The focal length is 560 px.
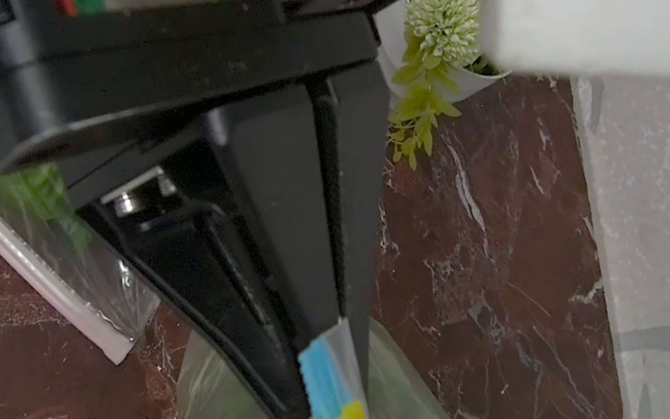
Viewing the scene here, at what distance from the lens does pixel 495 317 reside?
532 mm

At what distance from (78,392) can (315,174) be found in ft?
1.024

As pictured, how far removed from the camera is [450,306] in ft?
1.674

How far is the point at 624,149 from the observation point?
670mm

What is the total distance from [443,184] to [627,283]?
0.257 metres

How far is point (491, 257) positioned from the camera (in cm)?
55.1

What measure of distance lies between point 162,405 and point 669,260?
0.525 meters

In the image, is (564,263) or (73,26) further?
(564,263)

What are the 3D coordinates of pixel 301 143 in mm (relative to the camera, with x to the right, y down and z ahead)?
(-6, -12, 102)

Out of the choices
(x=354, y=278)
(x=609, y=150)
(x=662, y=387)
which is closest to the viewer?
(x=354, y=278)

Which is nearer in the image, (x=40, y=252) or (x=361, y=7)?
(x=361, y=7)

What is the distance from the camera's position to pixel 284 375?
0.413 feet

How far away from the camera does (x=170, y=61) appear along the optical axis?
0.082m

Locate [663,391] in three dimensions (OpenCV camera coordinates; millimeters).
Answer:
(336, 170, 582)

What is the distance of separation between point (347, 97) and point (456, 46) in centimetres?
30.7

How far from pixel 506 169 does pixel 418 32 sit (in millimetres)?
255

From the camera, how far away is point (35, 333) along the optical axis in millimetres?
352

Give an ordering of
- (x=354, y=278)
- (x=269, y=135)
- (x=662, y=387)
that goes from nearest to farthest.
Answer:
(x=269, y=135) < (x=354, y=278) < (x=662, y=387)

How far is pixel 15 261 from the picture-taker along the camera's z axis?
0.317 m

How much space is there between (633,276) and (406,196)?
300 millimetres

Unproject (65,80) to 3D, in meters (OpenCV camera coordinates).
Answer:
(-0.035, -0.016, 0.071)

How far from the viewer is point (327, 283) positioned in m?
0.112
